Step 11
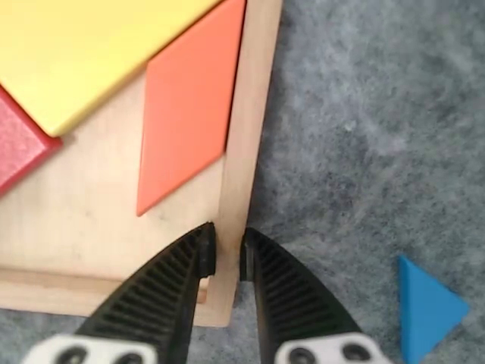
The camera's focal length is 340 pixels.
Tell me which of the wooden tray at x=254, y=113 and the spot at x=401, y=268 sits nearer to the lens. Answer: The wooden tray at x=254, y=113
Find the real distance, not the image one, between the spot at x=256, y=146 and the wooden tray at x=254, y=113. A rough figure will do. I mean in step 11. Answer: 0.01 m
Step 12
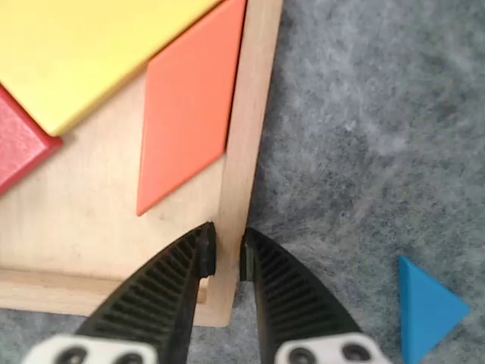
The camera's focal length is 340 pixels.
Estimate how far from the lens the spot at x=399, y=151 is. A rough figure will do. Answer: 0.12 m
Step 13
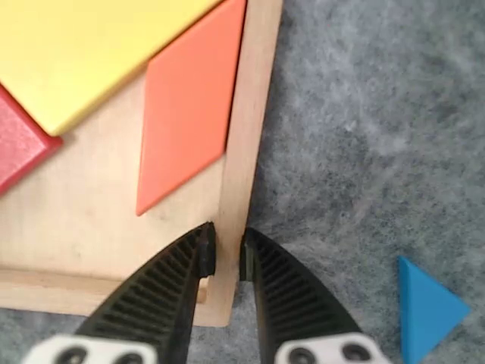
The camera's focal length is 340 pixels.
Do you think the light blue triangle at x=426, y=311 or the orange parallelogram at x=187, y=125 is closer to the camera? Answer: The orange parallelogram
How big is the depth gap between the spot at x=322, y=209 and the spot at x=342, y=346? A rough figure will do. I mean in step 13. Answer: 0.05 m
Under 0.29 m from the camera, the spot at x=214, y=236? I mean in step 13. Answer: Yes
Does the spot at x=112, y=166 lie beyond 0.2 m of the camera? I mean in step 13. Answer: No
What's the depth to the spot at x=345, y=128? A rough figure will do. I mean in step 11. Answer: 0.12 m
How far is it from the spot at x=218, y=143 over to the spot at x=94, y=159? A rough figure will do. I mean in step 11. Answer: 0.04 m
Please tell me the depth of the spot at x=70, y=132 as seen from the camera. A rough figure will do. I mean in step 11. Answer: 0.11 m
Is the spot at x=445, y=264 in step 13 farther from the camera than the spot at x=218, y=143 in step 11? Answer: Yes
